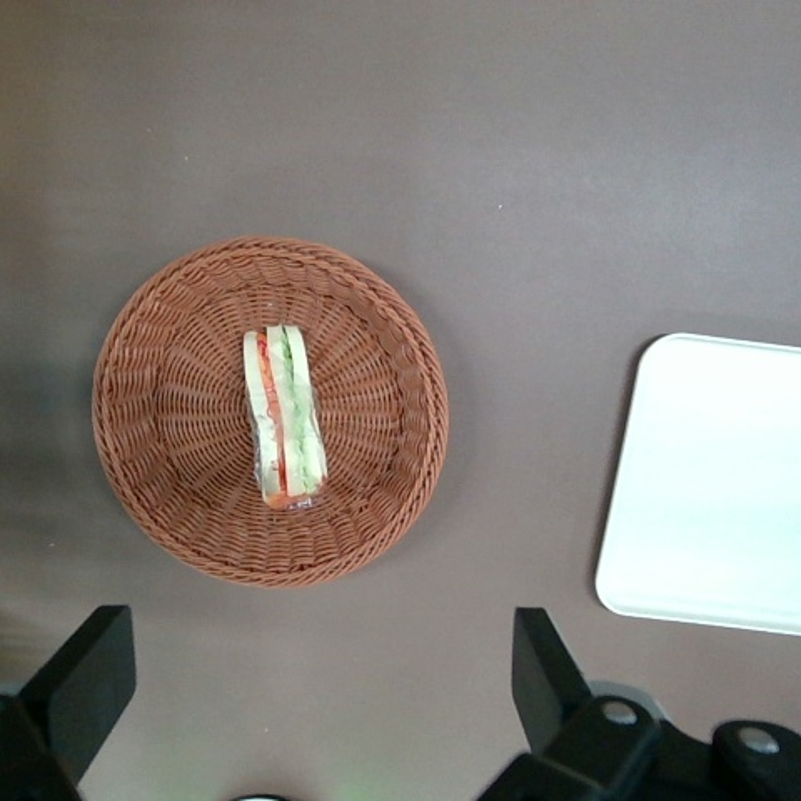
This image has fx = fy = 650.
A stop to keep the sandwich from being dragged toward the gripper should go on which side of the sandwich, right or left, in the camera's view?
Answer:
Right.
A stop to keep the sandwich from being dragged toward the gripper should go on which side of the sandwich, right or left, in the camera's view?
Answer:
Right.
